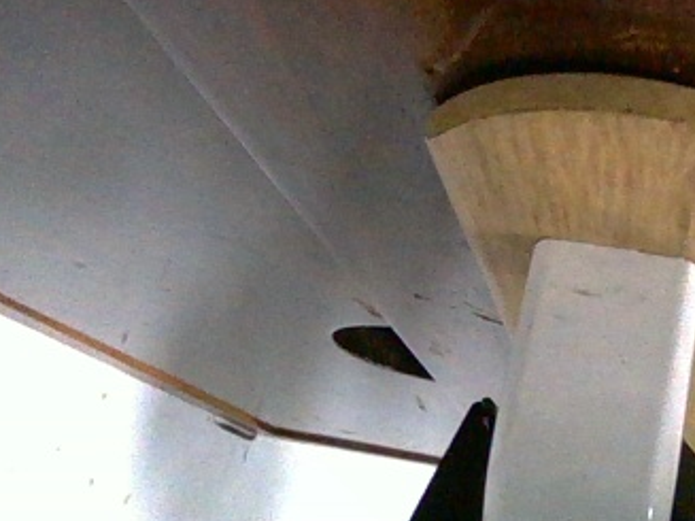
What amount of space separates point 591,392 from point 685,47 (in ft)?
0.097

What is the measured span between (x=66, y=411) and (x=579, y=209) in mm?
205

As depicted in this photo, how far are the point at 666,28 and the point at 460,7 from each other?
1.4 centimetres

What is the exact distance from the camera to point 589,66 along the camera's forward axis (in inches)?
2.27

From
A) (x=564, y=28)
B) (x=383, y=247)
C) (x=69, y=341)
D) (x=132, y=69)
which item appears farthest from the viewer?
(x=69, y=341)

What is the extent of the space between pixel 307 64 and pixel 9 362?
0.176 meters

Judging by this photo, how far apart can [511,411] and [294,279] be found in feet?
0.196

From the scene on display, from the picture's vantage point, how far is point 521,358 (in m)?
0.072

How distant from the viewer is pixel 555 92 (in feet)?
0.193

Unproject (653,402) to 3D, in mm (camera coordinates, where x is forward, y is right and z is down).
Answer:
(67, 25, 12)

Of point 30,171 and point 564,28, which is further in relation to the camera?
point 30,171

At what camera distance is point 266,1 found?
2.47 inches

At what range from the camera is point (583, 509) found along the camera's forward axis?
0.221 ft

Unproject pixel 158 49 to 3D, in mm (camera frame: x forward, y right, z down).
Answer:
(74, -16, -18)

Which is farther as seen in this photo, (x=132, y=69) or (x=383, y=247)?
(x=383, y=247)

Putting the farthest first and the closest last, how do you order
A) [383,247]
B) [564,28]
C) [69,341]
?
[69,341] > [383,247] > [564,28]

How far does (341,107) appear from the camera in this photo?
0.073m

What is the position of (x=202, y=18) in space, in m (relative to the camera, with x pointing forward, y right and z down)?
(0.067, -0.011, -0.019)

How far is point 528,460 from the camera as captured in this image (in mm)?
69

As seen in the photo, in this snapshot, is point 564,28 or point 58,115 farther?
point 58,115

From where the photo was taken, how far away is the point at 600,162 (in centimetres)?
6.2

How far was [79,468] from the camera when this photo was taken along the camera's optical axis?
0.254 metres
